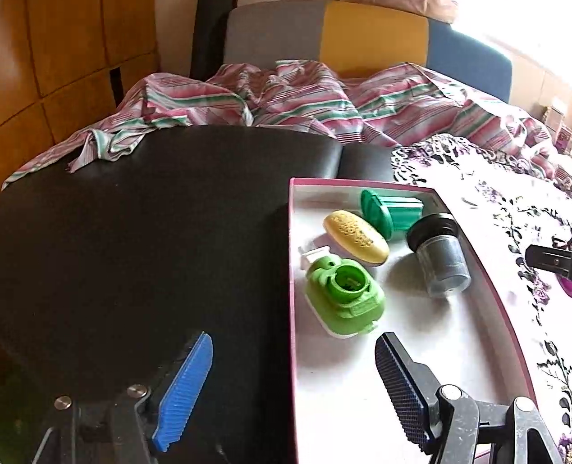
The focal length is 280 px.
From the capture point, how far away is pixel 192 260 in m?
0.267

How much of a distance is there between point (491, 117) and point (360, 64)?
1.635ft

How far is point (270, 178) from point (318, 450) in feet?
1.081

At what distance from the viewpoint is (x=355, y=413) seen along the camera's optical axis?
0.504ft

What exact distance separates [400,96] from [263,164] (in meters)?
0.502

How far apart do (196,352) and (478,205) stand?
44.1cm

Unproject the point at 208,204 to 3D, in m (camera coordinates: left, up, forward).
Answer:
(0.096, 0.035, 0.336)

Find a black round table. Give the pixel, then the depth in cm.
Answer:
[137,239], 29.1 cm

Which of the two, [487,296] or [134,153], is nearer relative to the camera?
[487,296]

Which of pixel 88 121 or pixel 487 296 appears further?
pixel 88 121

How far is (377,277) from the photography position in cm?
24.5

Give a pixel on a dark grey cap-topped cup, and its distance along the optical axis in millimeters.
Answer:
(441, 256), 215 millimeters

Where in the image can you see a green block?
(390, 212)

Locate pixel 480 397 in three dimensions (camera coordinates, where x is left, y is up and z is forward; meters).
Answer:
(-0.156, -0.127, 0.151)

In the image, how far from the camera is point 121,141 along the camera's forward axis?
1.564 feet

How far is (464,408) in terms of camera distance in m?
0.054

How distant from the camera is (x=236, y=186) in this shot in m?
0.367

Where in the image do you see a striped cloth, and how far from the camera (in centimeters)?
(295, 99), 64.8 centimeters

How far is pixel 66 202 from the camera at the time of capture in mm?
364

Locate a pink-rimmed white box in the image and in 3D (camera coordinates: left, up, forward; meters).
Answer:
(331, 418), at (-0.030, -0.123, 0.152)

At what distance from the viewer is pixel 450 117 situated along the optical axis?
1.878 feet

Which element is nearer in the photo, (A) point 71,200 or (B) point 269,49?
(A) point 71,200
